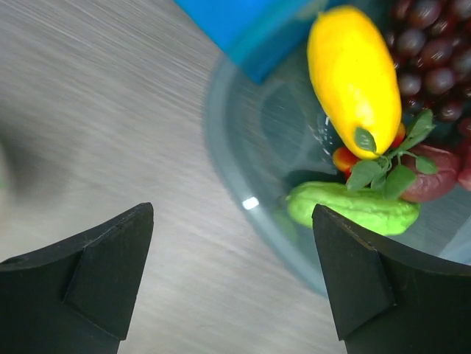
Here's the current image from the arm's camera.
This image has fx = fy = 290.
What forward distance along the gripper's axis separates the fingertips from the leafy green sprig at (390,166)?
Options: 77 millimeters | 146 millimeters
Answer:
77 millimeters
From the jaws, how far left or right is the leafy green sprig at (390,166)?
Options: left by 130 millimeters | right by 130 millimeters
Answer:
right by 130 millimeters
